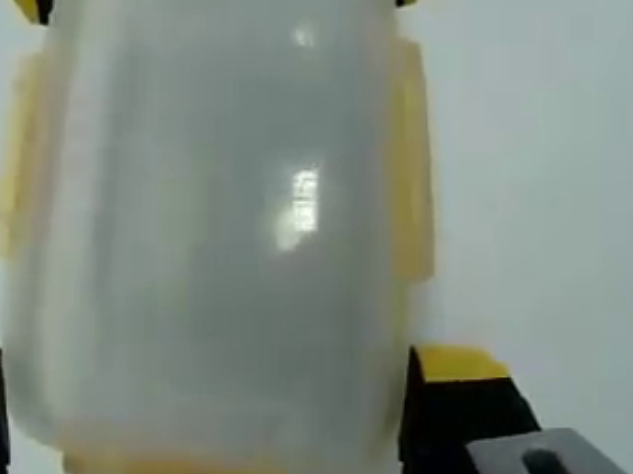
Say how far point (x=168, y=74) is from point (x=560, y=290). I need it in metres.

roughly 0.196 m

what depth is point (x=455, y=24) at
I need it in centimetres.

Estimated at 19.0 cm.

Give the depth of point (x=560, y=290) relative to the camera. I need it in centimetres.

Its depth is about 18.3 cm.

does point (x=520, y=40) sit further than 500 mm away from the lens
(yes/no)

No

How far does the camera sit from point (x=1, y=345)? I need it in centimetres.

That's 16.6 cm.

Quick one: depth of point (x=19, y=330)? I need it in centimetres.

Looks like 16.4 cm.

